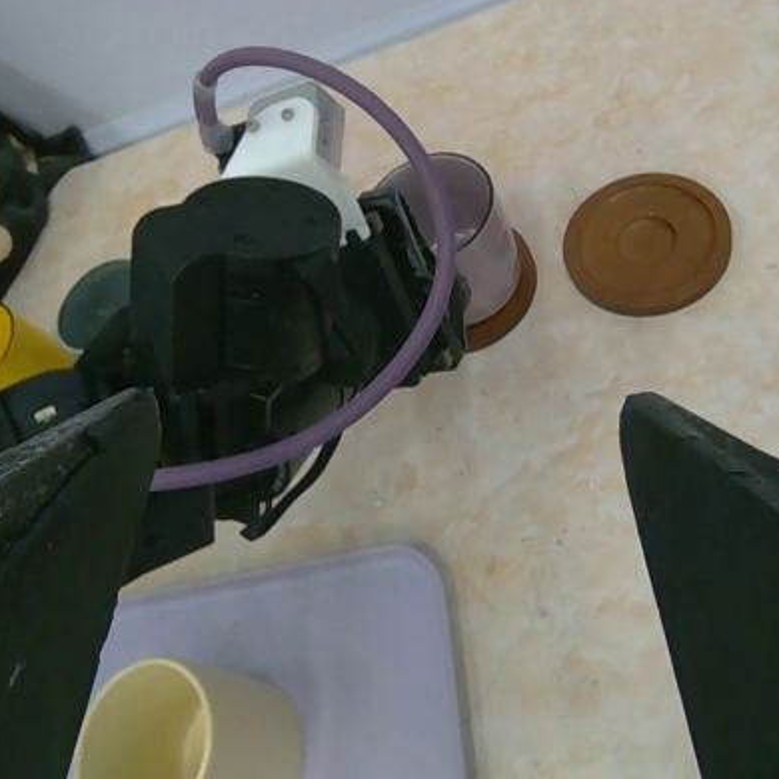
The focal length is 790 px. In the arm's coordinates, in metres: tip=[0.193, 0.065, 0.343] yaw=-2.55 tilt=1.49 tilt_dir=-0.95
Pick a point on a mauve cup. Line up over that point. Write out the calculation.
Mauve cup: at (482, 234)
Where the gripper would land: (635, 689)
Offset right in the picture ~ -0.037 m
Offset up in the picture ~ 0.236 m
Picture right, in the arm's axes = (cos(yaw), sin(yaw)) = (cos(-2.55), sin(-2.55)) = (-0.830, -0.558)
Picture up, in the arm's axes = (-sin(yaw), cos(yaw)) = (0.558, -0.830)
Move = offset right * picture right + offset up * picture up = -0.037 * (-0.830, -0.558) + 0.236 * (0.558, -0.830) = (0.162, -0.175) m
New position = tip + move = (0.193, 0.065) + (0.162, -0.175) = (0.355, -0.110) m
Distance to move = sqrt(0.162**2 + (-0.175)**2) = 0.238 m
Lined up to begin with (within 0.02 m)? 0.238 >= 0.02, so no
